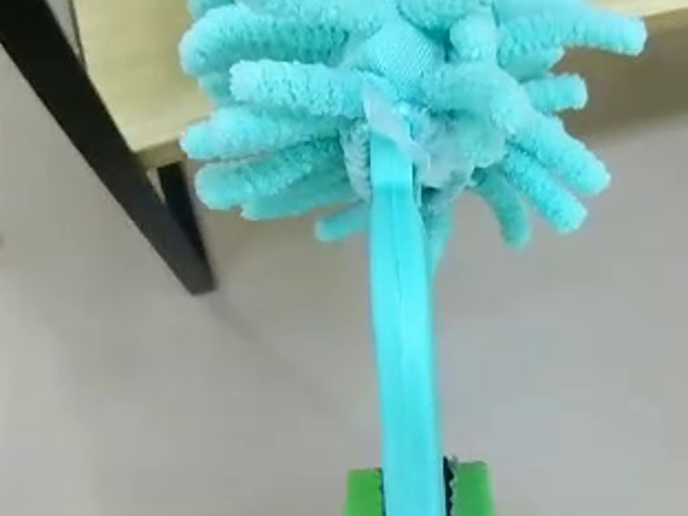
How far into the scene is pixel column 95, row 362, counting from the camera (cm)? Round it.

Relative to the camera, pixel column 95, row 362 sits at a depth of 34 cm.

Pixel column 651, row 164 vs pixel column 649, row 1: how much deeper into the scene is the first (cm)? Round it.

Taking pixel column 649, row 1 as the reference, pixel column 651, row 164 is farther away by 17 cm.

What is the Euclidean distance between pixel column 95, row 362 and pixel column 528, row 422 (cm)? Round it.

The distance from pixel column 95, row 362 to pixel column 528, row 422 is 20 cm.

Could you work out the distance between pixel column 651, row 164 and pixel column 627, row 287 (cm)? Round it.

The distance from pixel column 651, row 164 to pixel column 627, row 287 is 7 cm.

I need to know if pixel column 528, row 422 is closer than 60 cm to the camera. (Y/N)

Y

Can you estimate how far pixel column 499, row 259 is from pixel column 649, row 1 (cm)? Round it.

Straight-line distance, pixel column 649, row 1 to pixel column 499, row 259: 17 cm.

